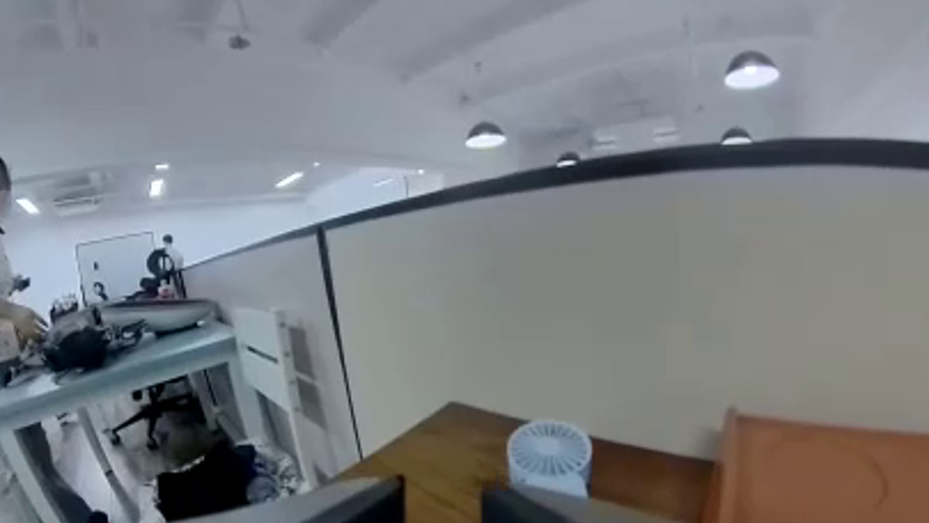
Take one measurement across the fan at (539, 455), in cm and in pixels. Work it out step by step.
Physical size: about 6.7 cm
Edges: (508, 451), (590, 463)
Size in pixels = sqrt((590 - 508)^2 + (463 - 451)^2) = 83 px
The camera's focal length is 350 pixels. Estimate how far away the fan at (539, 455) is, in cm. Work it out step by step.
Depth = focal length * physical size / size in pixels = 350 * 6.7 / 83 = 28.3 cm
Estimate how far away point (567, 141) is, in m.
5.439
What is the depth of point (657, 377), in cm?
28.7
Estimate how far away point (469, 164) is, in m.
5.397
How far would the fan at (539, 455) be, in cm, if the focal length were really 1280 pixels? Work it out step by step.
Depth = focal length * physical size / size in pixels = 1280 * 6.7 / 83 = 103.3 cm
